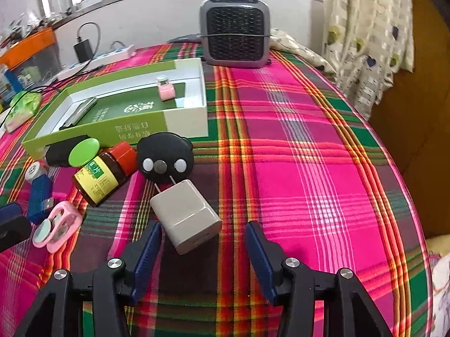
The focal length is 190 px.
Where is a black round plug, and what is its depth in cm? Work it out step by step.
Position in the image: (165, 159)
Edges: (163, 132), (167, 183)
Apparent size = sqrt((167 - 163)**2 + (183 - 132)**2) = 51 px
Physical size ~ 4.0 cm
Depth = focal length * physical size / apparent size = 190 * 4.0 / 51 = 14.9 cm
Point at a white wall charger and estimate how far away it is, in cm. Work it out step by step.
Position in the image: (186, 216)
Edges: (169, 187), (203, 242)
Apparent size = sqrt((203 - 169)**2 + (242 - 187)**2) = 65 px
Physical size ~ 4.2 cm
Depth = focal length * physical size / apparent size = 190 * 4.2 / 65 = 12.3 cm
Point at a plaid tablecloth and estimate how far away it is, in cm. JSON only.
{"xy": [313, 170], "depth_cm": 15.1}
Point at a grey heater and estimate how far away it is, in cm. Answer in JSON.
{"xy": [234, 37], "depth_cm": 24.9}
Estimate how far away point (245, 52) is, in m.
0.27
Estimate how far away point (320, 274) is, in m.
0.07
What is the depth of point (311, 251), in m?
0.11
